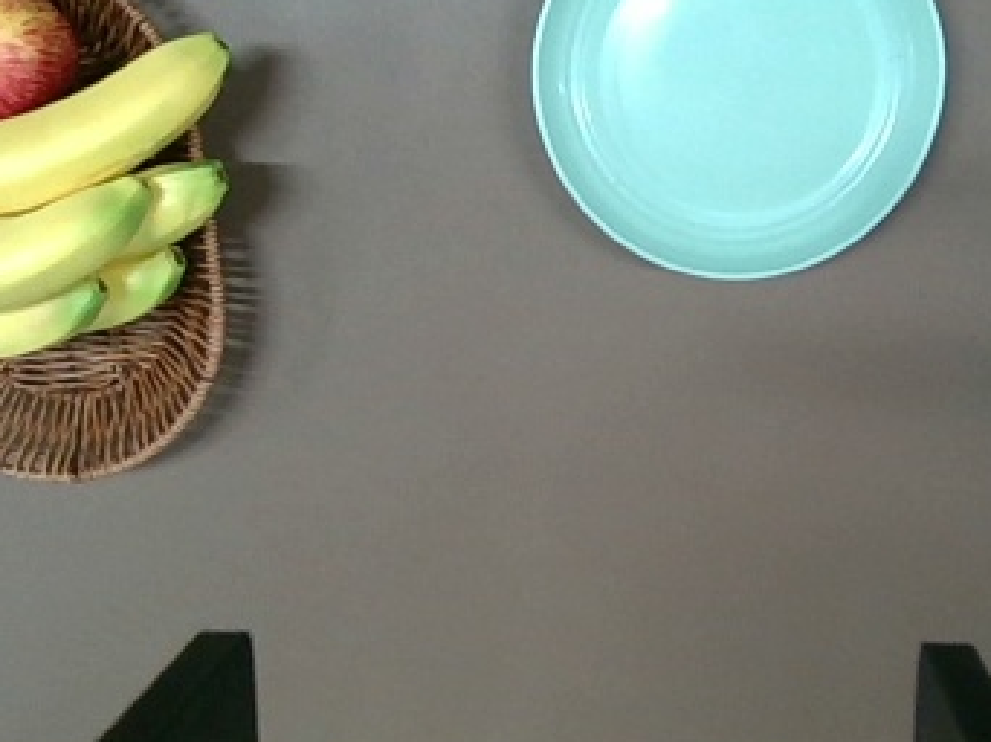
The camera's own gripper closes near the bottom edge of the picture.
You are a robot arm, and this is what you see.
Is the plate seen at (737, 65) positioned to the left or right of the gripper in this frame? Right.
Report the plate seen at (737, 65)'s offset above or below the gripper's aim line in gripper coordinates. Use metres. 0.135 m up.
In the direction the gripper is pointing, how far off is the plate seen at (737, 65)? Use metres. About 0.408 m.
